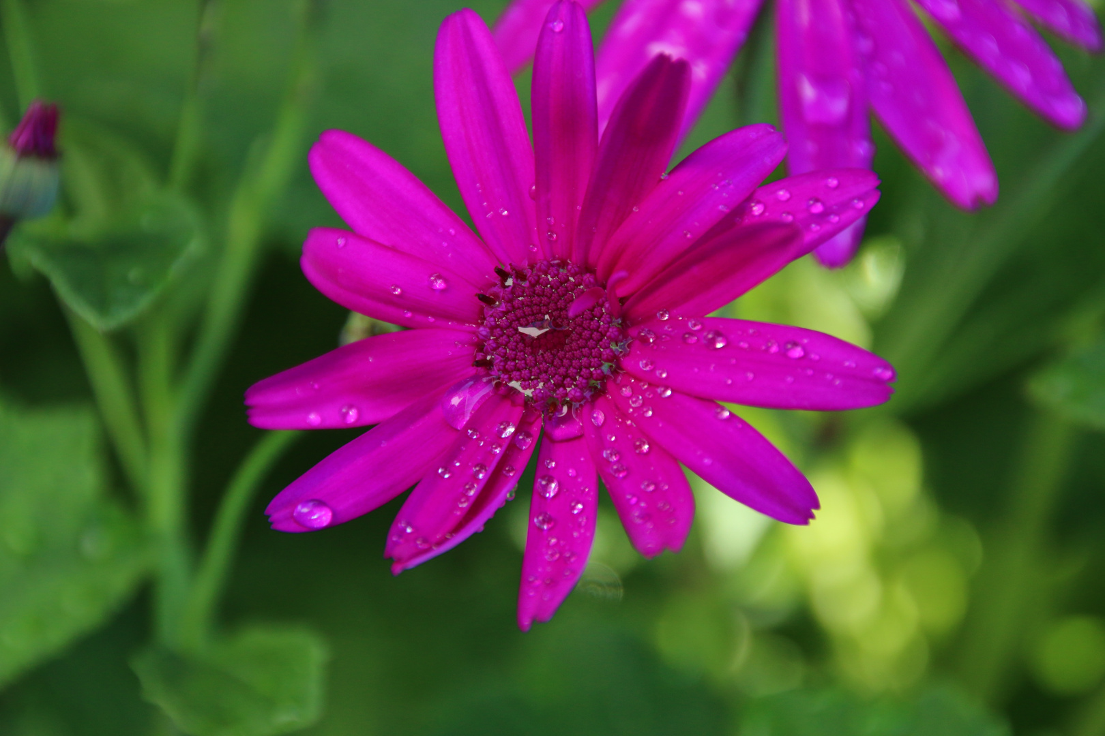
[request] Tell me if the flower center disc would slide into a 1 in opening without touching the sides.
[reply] yep
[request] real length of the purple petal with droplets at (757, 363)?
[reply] ~0.8 in
